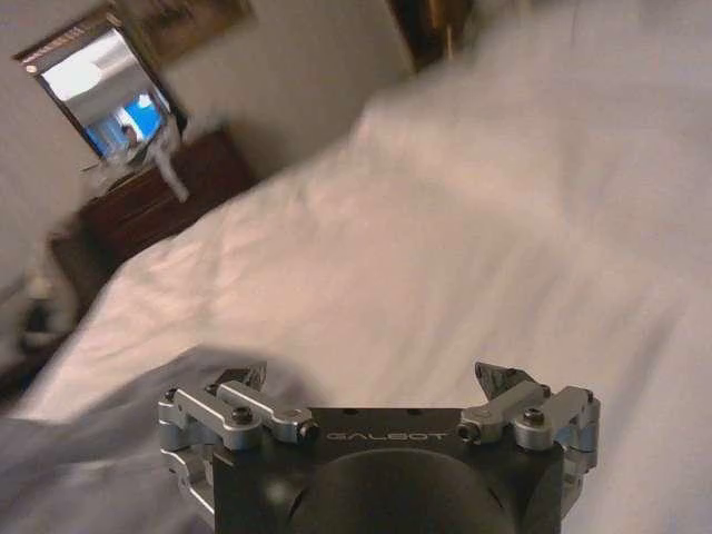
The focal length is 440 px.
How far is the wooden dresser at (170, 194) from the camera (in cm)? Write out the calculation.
Real size ≈ 119.7 cm
Edge pixels: (93, 238), (241, 155)
Apparent size = √((241 - 93)² + (238 - 155)²) = 170 px
Distance = focal length · real size / apparent size = 440 · 119.7 / 170 = 309.8 cm
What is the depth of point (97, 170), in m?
3.009
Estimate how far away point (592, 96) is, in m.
0.658
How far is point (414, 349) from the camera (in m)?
0.488
